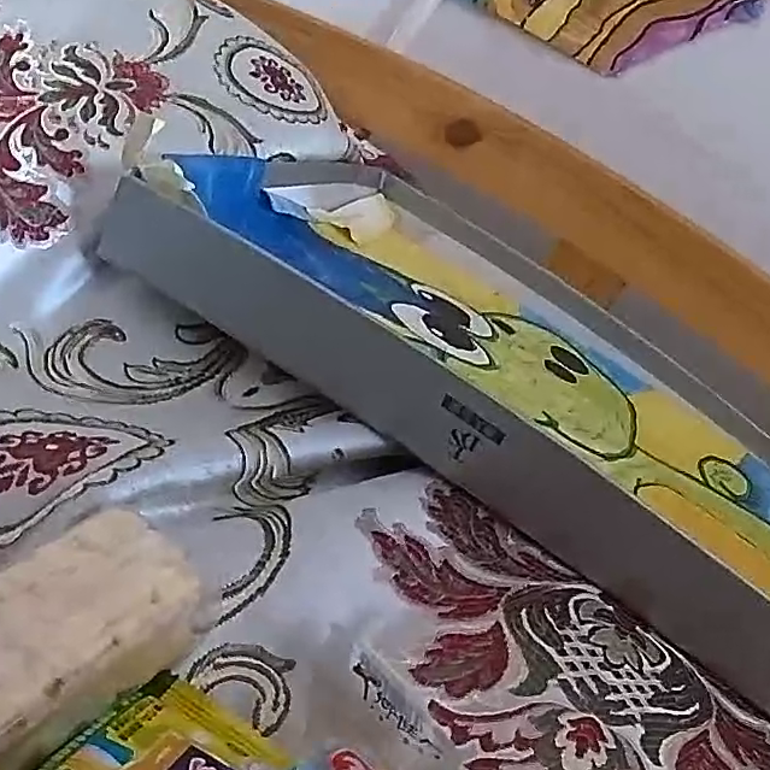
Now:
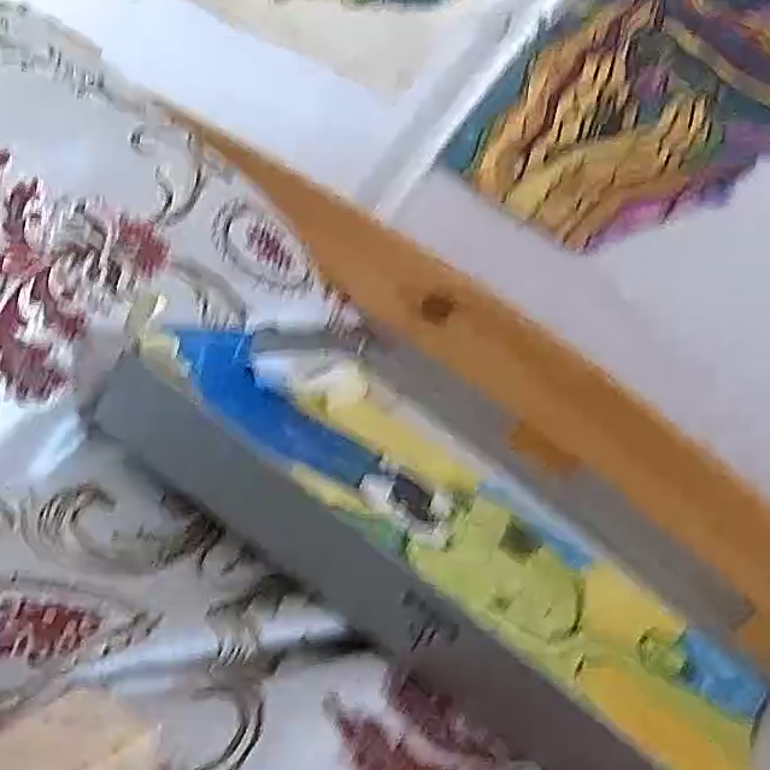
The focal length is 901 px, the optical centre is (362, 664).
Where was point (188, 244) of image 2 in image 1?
[189, 77]
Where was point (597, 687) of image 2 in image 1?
[657, 503]
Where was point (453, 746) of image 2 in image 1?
[504, 565]
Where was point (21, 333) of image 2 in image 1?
[14, 174]
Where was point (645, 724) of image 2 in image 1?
[711, 547]
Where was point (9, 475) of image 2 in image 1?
[10, 317]
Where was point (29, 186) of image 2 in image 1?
[15, 36]
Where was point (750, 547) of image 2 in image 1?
out of view
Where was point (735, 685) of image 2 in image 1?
out of view
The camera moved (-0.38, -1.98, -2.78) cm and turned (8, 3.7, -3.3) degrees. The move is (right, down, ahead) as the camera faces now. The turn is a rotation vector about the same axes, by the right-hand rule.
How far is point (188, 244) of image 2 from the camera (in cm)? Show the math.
Match in image 1: (189, 77)
Lens distortion: too large to triangulate
Estimated depth ≈ 42.6 cm
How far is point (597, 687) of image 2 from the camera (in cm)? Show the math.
Match in image 1: (657, 503)
Lens distortion: too large to triangulate
Estimated depth ≈ 42.9 cm
